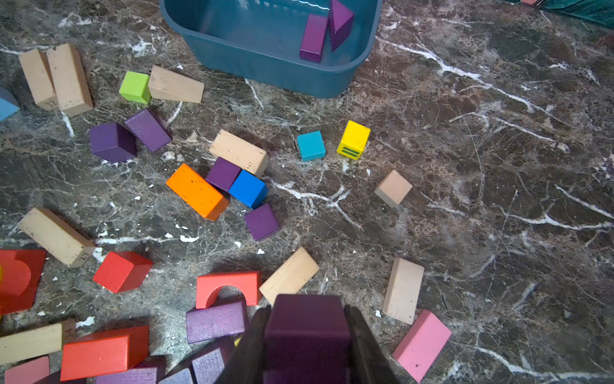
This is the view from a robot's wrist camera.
> To make the pink block at (416, 352)'s bounding box enclose the orange block at (197, 192) as well, do you extend it on the right or left side?
A: left
B: right
A
> Moving from the pink block at (416, 352) to the purple cube at (112, 140), does the horizontal pixel coordinate increase?
A: no
B: yes
A
> Which thirds line would the purple brick at (144, 124) have to cross the centre of the frame to reach: right or left?
A: right
B: left
A
> With pixel rows counted downward from the top edge, which has the smaller row number, the purple brick at (144, 124) or the orange block at (197, 192)?
A: the purple brick
B: the orange block
A
